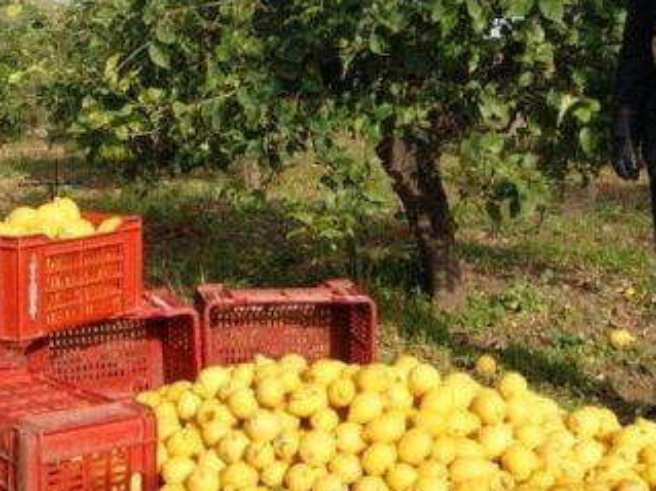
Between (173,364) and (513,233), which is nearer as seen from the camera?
(173,364)

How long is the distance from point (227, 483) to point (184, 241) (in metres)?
5.95

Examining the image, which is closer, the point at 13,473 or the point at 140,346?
the point at 13,473

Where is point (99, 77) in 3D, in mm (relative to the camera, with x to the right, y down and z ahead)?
(-1227, -905, 6247)

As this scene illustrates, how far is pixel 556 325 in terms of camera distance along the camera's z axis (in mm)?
7344

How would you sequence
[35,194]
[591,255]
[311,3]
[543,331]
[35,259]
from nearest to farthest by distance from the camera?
[35,259]
[311,3]
[543,331]
[591,255]
[35,194]

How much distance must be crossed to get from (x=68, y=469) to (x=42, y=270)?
3.59 feet

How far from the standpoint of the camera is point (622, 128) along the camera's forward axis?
5174 mm

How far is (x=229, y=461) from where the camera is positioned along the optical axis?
4.40m

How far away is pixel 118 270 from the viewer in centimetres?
512

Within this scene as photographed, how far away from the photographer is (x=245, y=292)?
227 inches

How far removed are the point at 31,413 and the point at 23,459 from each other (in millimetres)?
237

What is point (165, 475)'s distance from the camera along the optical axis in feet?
14.3

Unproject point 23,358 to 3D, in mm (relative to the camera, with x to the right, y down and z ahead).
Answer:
(-1195, 442, 4642)

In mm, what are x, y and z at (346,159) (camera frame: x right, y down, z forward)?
(89, -421, 5725)

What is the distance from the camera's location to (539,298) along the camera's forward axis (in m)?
7.87

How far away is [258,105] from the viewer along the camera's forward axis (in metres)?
5.78

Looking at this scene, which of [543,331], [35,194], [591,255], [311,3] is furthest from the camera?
[35,194]

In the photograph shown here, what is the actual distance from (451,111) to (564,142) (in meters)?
0.66

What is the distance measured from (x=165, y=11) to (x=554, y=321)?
319cm

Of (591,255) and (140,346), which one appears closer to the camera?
(140,346)

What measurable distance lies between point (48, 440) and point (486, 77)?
3.23m

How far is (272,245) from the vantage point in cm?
987
